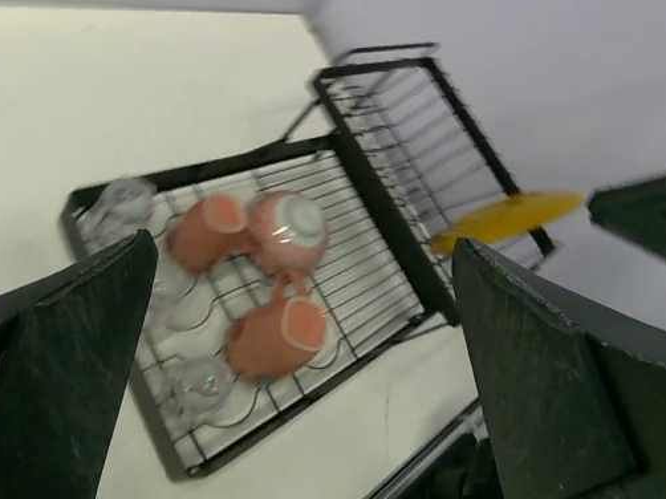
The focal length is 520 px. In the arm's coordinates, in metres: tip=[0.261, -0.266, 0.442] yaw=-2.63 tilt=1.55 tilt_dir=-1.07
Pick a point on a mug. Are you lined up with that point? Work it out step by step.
Mug: at (279, 336)
Where the gripper would land if lowered vertically: (45, 463)
Offset right in the picture: about 0.147 m
Offset up in the picture: about 0.104 m
Picture right, in the arm's axes = (cos(yaw), sin(yaw)) = (cos(-2.63), sin(-2.63)) = (-0.872, -0.490)
Picture up, in the arm's axes = (-sin(yaw), cos(yaw)) = (0.490, -0.872)
Move = offset right * picture right + offset up * picture up = 0.147 * (-0.872, -0.490) + 0.104 * (0.490, -0.872) = (-0.077, -0.163) m
New position = tip + move = (0.261, -0.266) + (-0.077, -0.163) = (0.184, -0.429) m
Distance to move = sqrt((-0.077)^2 + (-0.163)^2) = 0.180 m
Lined up (within 0.02 m)? 0.180 >= 0.02, so no
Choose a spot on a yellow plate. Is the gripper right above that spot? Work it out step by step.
Yellow plate: at (518, 214)
Where the gripper would land if lowered vertically: (45, 463)
Offset right in the picture: about 0.271 m
Offset up in the picture: about 0.178 m
Picture right, in the arm's axes = (cos(yaw), sin(yaw)) = (cos(-2.63), sin(-2.63)) = (-0.872, -0.490)
Picture up, in the arm's axes = (-sin(yaw), cos(yaw)) = (0.490, -0.872)
Move = offset right * picture right + offset up * picture up = 0.271 * (-0.872, -0.490) + 0.178 * (0.490, -0.872) = (-0.149, -0.288) m
New position = tip + move = (0.261, -0.266) + (-0.149, -0.288) = (0.112, -0.554) m
Distance to move = sqrt((-0.149)^2 + (-0.288)^2) = 0.324 m
Lined up (within 0.02 m)? 0.324 >= 0.02, so no
